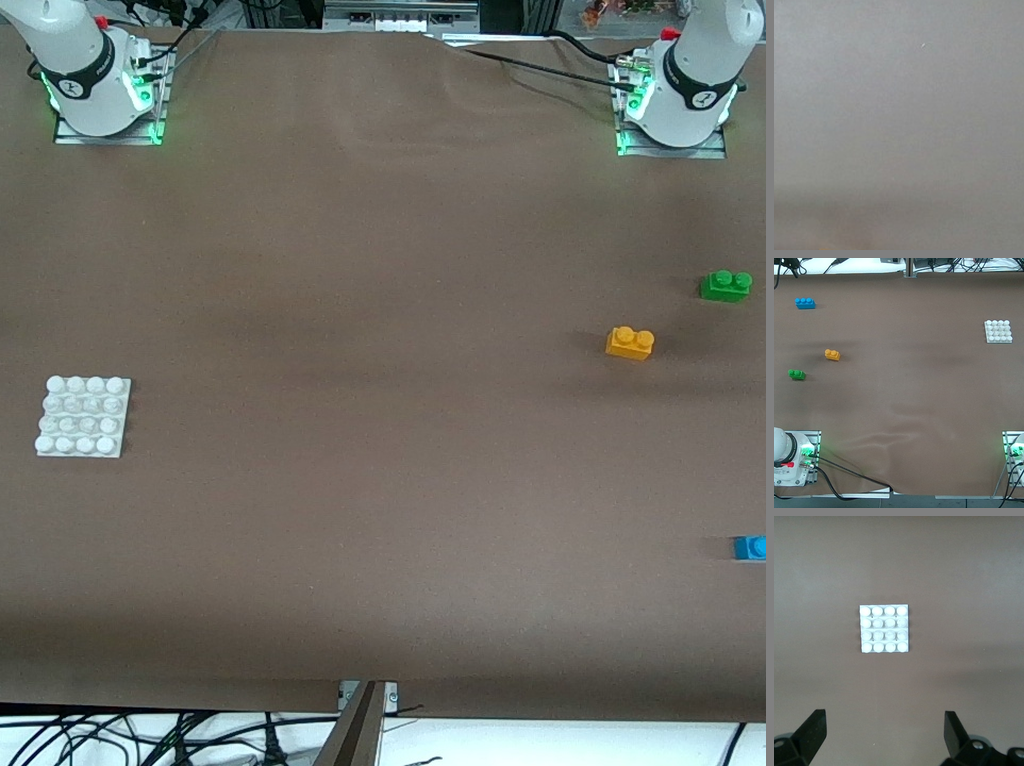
Looking through the camera, the spot at (904, 234) is about 57.1cm away.
The straight-line distance between the spot at (948, 126) and the spot at (800, 75) is 18.2cm.
Relative to the camera, the spot at (791, 32) sits at a depth of 53.1cm.
The scene depth at the spot at (816, 207) is 54.6cm.
The distance from the spot at (908, 124) to the spot at (904, 234) is 13.1cm.
A straight line from the spot at (791, 32) to the spot at (816, 207) would be 20.3cm long.
From where the picture was taken, the spot at (855, 227) is about 55.7cm away.
